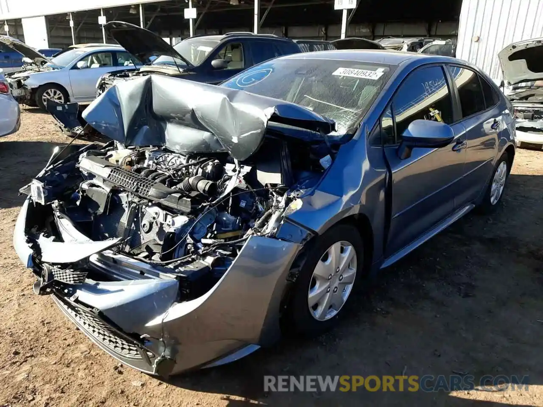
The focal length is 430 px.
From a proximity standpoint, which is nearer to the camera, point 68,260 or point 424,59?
point 68,260

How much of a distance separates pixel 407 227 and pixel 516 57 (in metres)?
5.72

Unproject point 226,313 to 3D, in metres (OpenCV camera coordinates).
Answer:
(-0.22, 0.53, 2.06)

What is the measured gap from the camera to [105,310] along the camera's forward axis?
2020mm

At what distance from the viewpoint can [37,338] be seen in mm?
2646

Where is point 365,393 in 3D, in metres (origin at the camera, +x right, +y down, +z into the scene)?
(0.52, 1.05, 2.36)

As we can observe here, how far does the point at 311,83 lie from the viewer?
3227mm

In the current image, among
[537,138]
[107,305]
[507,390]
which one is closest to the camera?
[107,305]

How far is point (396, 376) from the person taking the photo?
2.47m

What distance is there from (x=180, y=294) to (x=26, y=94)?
31.9 ft

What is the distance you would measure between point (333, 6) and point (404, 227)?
2177 centimetres

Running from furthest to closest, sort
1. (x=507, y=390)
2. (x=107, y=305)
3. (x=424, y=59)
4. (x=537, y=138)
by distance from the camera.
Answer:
(x=537, y=138)
(x=424, y=59)
(x=507, y=390)
(x=107, y=305)

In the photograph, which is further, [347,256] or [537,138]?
[537,138]

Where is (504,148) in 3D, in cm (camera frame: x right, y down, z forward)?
(245, -58, 450)

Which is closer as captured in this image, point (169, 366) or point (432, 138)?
point (169, 366)

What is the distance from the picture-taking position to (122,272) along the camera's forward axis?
221 cm

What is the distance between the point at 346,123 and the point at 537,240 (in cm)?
275

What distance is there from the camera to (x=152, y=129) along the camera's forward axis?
10.5 feet

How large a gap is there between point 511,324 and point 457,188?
4.10 ft

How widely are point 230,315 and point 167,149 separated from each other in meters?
1.54

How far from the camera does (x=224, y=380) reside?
238cm

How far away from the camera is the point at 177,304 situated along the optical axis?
6.63 feet

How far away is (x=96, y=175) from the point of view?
9.73 ft
